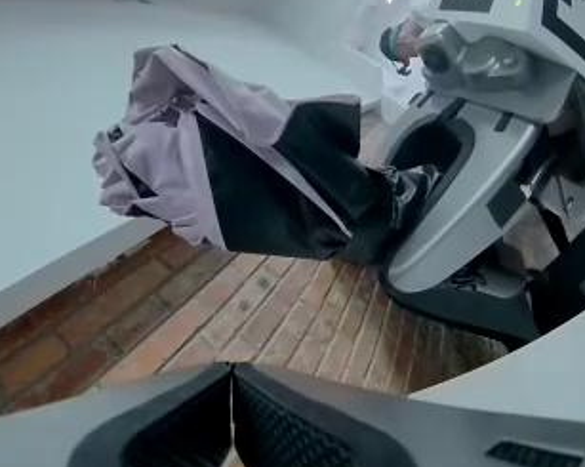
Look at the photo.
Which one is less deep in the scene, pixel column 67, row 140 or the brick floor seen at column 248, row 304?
Pretty sure it's pixel column 67, row 140.
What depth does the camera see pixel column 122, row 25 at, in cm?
Pixel column 122, row 25 sits about 84.9 centimeters away.
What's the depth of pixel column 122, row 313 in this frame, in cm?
It's 42.6 centimeters away.
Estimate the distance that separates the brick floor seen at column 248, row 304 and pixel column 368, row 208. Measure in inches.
Best guess: 19.1 inches.
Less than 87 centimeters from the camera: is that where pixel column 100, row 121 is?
yes
